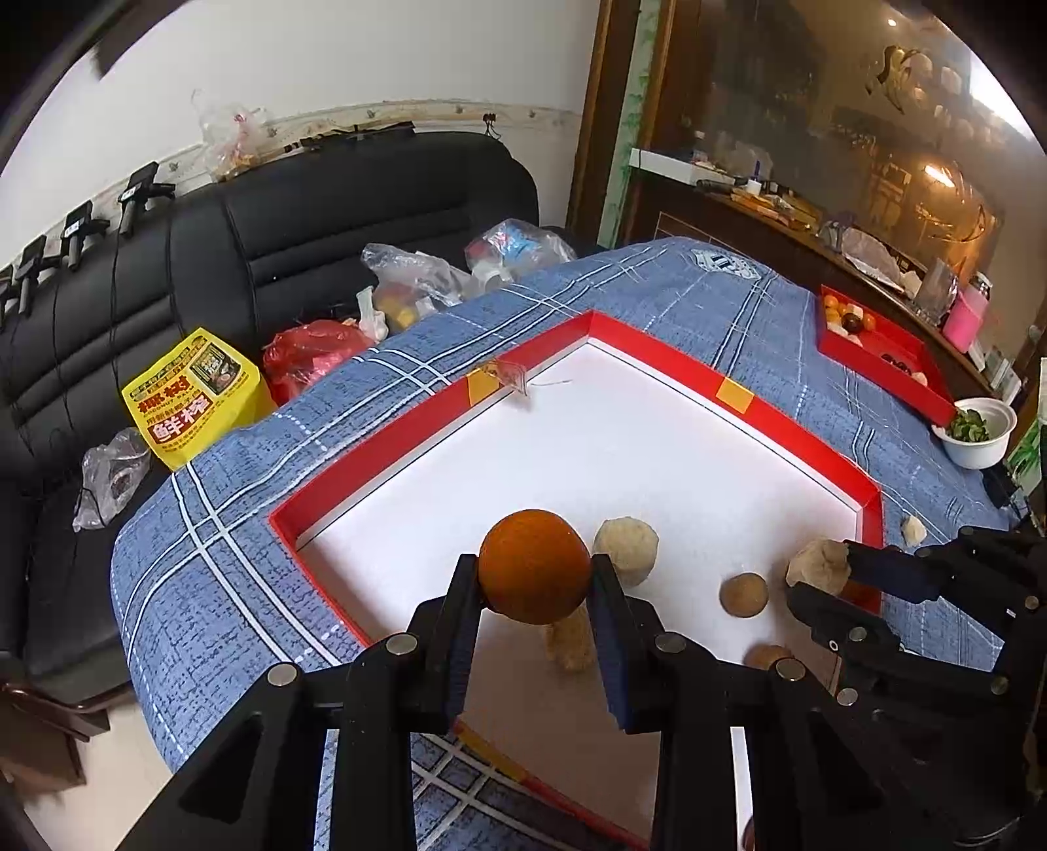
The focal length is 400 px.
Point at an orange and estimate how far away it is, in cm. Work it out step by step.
Location: (534, 567)
Endpoints: (527, 624), (540, 510)
Apparent span = √((540 − 527)² + (624 − 510)²) = 115 px
Actual span ≈ 3.1 cm
Distance from the camera = focal length × actual span ÷ apparent span = 400 × 3.1 ÷ 115 = 10.8 cm
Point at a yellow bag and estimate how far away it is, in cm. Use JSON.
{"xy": [194, 400], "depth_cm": 50.3}
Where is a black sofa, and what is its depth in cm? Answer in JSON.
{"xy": [328, 217], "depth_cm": 75.0}
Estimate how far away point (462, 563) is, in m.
0.108
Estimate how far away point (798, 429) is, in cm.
23.4
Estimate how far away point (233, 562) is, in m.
0.143
